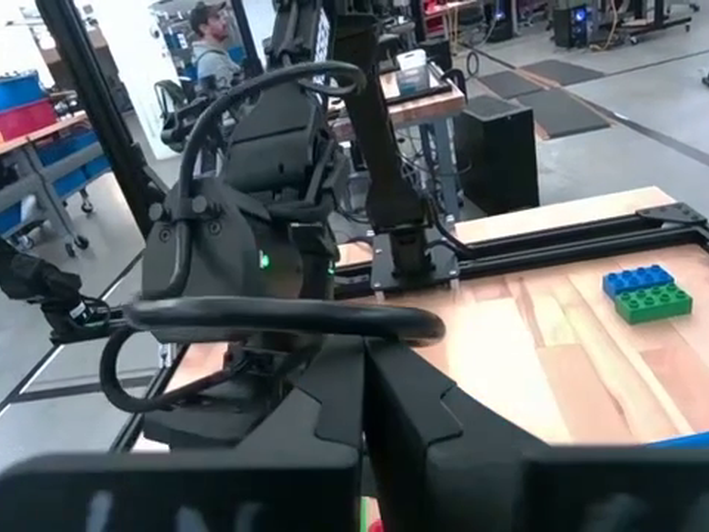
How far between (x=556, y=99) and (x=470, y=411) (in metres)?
4.679

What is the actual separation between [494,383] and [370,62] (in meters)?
0.360

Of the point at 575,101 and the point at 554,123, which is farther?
the point at 575,101

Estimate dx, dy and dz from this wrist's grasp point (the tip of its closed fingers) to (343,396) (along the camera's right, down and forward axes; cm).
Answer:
(-0.4, 0.2, -4.0)

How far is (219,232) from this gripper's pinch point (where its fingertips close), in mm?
126

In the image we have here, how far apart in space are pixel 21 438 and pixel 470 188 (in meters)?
2.466

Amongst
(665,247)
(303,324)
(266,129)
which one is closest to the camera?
(303,324)

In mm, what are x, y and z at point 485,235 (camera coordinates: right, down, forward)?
(207, -49, 781)

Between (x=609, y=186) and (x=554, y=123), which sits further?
(x=554, y=123)

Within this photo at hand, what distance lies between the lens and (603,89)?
4230mm

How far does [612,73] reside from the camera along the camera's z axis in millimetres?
4529

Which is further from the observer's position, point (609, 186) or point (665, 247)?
point (609, 186)

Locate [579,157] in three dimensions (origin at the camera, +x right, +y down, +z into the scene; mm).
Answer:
(1394, -676, 3056)

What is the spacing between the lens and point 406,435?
7.1cm

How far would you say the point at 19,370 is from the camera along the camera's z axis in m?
2.341

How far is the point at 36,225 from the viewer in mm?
3590

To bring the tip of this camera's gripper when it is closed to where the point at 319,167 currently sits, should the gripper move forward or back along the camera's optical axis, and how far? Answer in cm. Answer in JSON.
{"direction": "forward", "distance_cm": 16.6}

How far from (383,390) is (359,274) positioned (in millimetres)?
667

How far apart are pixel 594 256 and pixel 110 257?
11.551ft

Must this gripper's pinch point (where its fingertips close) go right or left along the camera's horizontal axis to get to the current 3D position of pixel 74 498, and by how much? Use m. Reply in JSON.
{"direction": "left", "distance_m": 0.023}

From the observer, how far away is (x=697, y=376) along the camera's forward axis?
0.463 meters

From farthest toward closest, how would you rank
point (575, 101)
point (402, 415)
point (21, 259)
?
point (575, 101)
point (21, 259)
point (402, 415)

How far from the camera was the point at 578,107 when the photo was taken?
3.869 meters

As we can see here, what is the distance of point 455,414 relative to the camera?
6.7 cm

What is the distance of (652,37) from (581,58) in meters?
0.839

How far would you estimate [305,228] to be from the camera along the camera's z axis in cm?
25.5

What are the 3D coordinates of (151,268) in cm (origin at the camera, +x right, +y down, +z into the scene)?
(-9.7, 0.1, 22.1)
